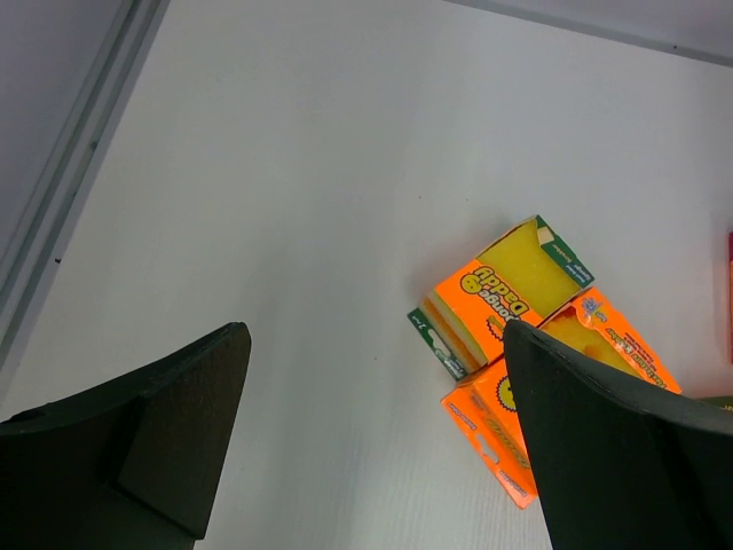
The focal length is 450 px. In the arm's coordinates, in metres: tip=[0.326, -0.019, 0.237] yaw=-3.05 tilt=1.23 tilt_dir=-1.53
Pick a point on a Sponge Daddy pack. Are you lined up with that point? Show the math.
Sponge Daddy pack: pixel (589, 323)
Going straight down, the gripper lands at: (344, 396)
Offset right in the image: about 0.189 m
Offset up in the image: about 0.053 m
Image right, in the arm's axes = (cos(yaw), sin(yaw)) = (cos(-3.05), sin(-3.05)) = (-0.996, -0.091)
Image up, in the arm's axes = (-sin(yaw), cos(yaw)) = (0.091, -0.996)
Move = offset right * image right + offset up * image up = 0.189 * (-0.996, -0.091) + 0.053 * (0.091, -0.996) = (-0.183, -0.070) m
New position = tip + move = (0.326, -0.019) + (-0.183, -0.070) = (0.143, -0.089) m
Distance to move = sqrt((-0.183)^2 + (-0.070)^2) = 0.196 m
Lined up (within 0.02 m)? 0.196 >= 0.02, so no
